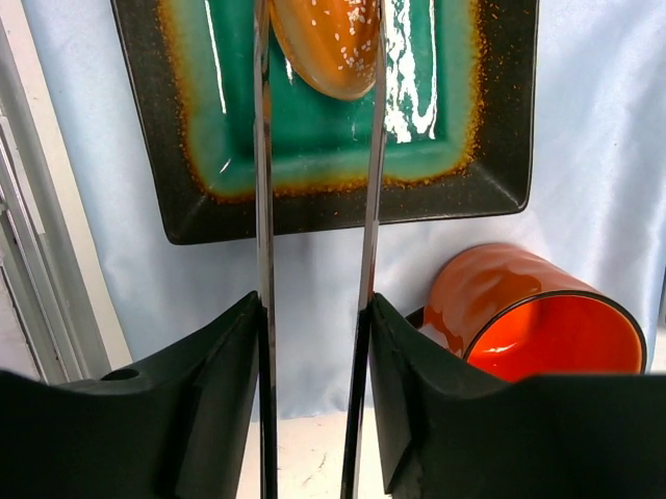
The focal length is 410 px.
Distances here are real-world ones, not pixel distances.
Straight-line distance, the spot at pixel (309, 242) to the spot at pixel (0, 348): 0.23 meters.
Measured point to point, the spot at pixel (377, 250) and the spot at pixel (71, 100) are 0.20 meters apart.
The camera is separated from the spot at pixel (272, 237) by 0.24 meters.
